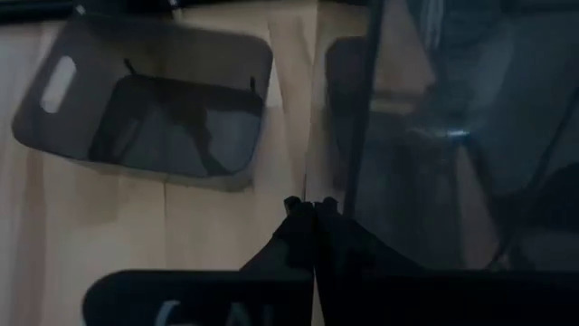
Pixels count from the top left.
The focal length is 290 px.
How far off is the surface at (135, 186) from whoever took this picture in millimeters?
296 mm
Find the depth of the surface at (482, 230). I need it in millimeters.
293 mm
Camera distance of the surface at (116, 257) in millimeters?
273 mm
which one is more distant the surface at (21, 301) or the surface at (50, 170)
the surface at (50, 170)
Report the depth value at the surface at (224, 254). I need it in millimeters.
281 mm
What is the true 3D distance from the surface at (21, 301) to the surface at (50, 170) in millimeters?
121 mm
